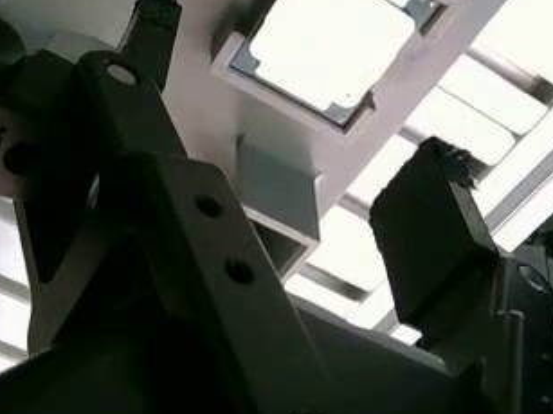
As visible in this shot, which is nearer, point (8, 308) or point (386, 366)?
point (386, 366)

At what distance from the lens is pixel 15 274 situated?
31.6 cm

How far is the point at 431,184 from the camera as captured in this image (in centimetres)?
14.4

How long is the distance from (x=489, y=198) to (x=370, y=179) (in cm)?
5.0

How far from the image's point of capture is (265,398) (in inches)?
2.62

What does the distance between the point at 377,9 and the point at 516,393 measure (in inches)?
6.33

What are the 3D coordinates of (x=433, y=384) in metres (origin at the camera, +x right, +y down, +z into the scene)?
(0.019, 0.021, 0.089)

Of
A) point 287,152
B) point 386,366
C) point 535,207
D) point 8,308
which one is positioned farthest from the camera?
point 8,308

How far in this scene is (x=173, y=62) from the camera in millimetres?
248

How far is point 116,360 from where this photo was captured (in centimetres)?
7.2

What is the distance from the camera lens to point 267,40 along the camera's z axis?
22.9 cm

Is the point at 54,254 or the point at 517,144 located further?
the point at 517,144

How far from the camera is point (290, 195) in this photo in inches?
10.23

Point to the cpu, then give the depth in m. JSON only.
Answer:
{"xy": [334, 38], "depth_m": 0.228}

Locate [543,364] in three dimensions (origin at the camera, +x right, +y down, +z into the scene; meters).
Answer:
(0.034, 0.020, 0.095)

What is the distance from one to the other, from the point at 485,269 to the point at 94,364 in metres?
0.078

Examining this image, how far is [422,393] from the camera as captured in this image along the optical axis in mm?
87
